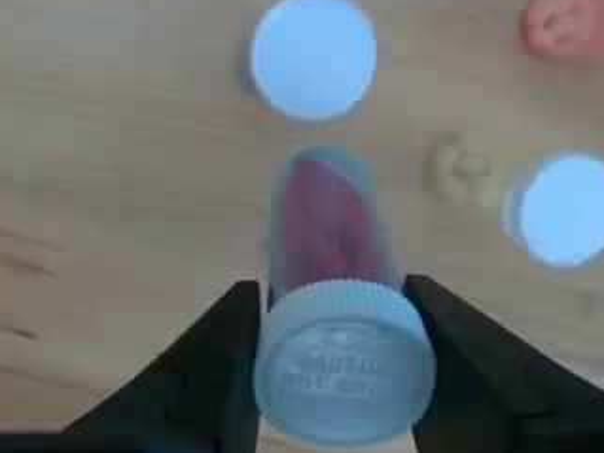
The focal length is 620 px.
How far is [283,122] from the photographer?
0.622 feet

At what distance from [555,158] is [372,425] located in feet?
0.29

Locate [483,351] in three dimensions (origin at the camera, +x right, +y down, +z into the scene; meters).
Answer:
(0.022, 0.015, 0.079)

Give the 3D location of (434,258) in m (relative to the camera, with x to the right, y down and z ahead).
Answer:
(0.044, 0.011, 0.213)

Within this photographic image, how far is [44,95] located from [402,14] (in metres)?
0.11

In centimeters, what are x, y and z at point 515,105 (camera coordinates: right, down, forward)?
(6.9, -4.0, 20.4)

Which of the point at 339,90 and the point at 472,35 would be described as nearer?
the point at 339,90

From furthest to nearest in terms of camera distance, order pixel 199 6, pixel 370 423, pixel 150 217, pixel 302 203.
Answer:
pixel 150 217
pixel 199 6
pixel 302 203
pixel 370 423

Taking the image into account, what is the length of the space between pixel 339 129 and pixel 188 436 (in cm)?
14.3

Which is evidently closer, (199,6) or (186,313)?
(199,6)

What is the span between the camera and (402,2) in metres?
0.19

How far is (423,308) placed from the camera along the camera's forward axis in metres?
0.09

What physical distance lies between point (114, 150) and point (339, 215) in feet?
0.32

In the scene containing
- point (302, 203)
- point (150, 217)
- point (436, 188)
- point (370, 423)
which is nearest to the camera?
point (370, 423)

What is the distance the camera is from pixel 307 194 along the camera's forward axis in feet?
0.40

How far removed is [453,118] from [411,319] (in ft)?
0.42

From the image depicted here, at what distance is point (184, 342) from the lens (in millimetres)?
79

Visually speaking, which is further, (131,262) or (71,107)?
(131,262)

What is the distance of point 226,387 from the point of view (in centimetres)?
7.5

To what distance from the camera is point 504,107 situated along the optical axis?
20.3cm

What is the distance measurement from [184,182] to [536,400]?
14.0 cm

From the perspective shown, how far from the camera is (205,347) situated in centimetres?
7.8

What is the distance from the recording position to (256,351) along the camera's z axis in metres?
0.09
